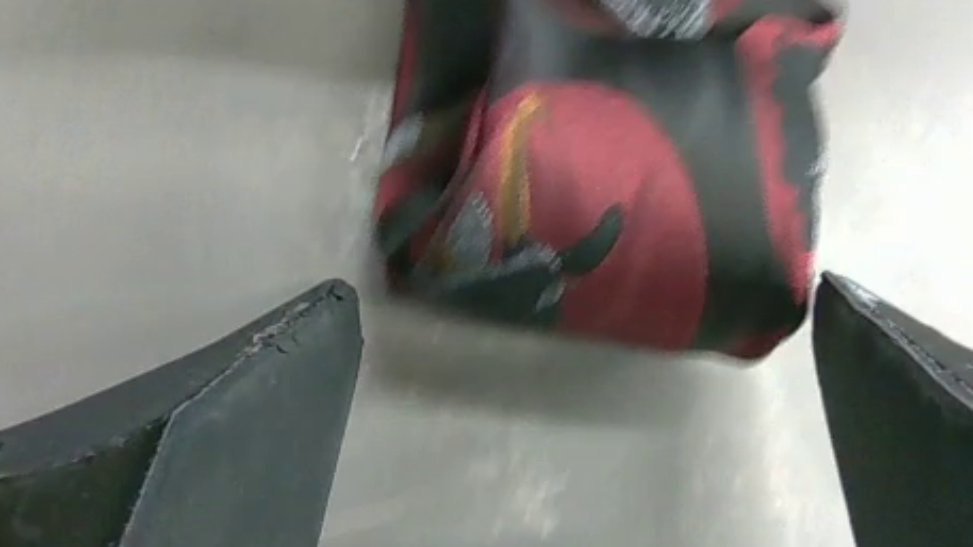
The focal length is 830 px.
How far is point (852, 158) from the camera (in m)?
0.199
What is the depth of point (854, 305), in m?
0.127
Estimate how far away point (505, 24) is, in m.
0.142
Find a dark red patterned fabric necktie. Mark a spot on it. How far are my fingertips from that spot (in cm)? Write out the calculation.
Where the fingertips would meet: at (582, 300), depth ≈ 14.9 cm
Dark red patterned fabric necktie: at (597, 181), depth ≈ 13.3 cm
Forward = object depth − fingertip depth = 13.3 − 14.9 = -1.6 cm
Right of the fingertips ≈ 0.2 cm
Down from the fingertips ≈ -2.1 cm
Total distance = √(forward² + right² + down²) = √((-1.6)² + 0.2² + (-2.1)²) = 2.6 cm
